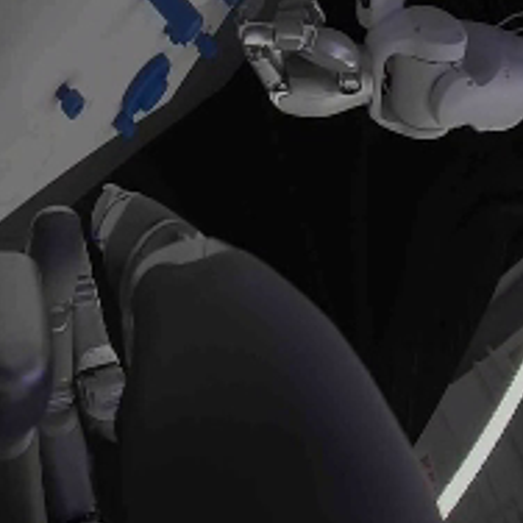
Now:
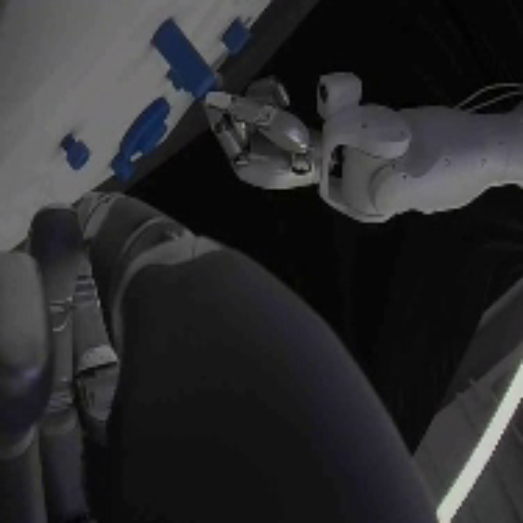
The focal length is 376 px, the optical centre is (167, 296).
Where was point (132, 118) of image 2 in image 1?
[131, 75]
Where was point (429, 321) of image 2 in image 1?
[444, 285]
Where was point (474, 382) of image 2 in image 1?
[491, 351]
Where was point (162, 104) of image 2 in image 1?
[162, 60]
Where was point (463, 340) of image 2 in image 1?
[478, 305]
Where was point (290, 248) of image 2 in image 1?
[302, 212]
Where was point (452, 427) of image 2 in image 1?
[469, 395]
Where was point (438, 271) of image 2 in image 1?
[452, 234]
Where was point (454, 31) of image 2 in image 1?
out of view
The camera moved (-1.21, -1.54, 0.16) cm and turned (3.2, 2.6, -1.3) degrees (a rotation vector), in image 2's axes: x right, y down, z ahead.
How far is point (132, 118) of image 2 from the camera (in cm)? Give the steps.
Match in image 1: (131, 75)
Lens distortion: too large to triangulate
Depth by eye ≈ 32.4 cm
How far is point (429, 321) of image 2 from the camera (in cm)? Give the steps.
Match in image 1: (444, 285)
Lens distortion: too large to triangulate
Depth by eye ≈ 103.0 cm
